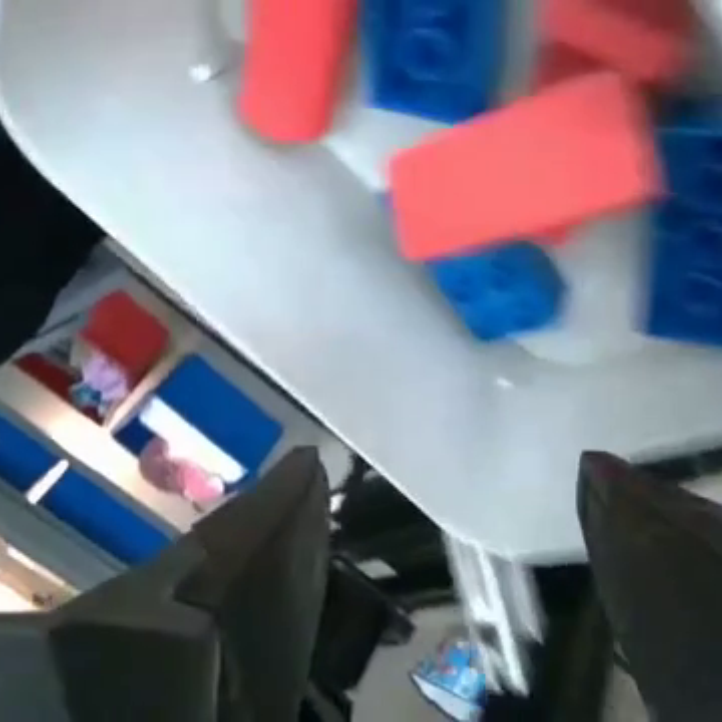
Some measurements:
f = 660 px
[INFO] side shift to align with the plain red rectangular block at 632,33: right: 0.04 m
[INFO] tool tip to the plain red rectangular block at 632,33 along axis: 0.07 m
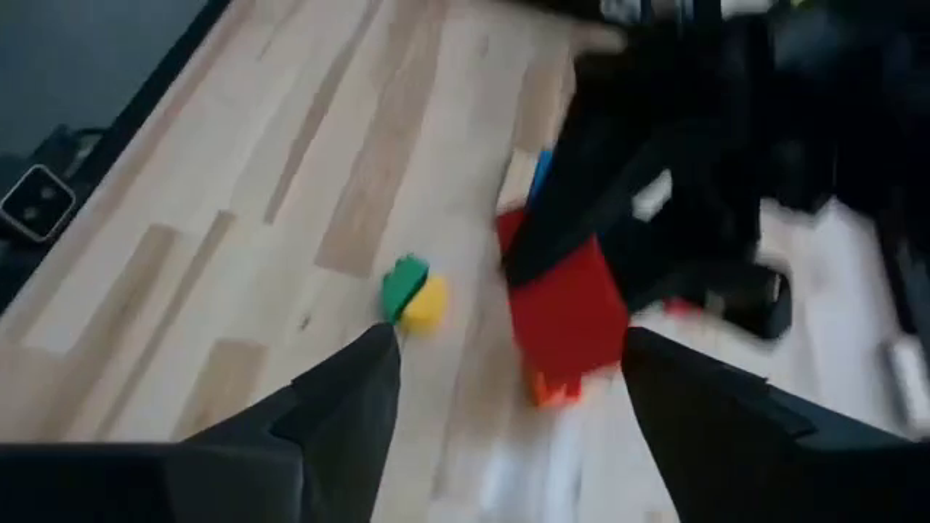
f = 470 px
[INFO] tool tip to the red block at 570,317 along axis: 0.03 m
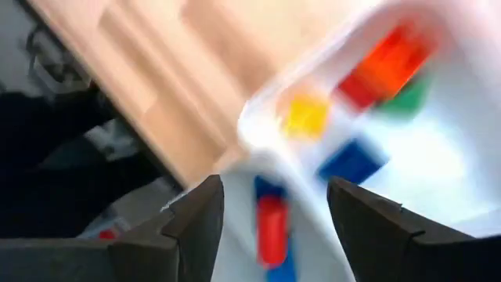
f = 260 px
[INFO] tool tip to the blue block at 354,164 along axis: 0.10 m
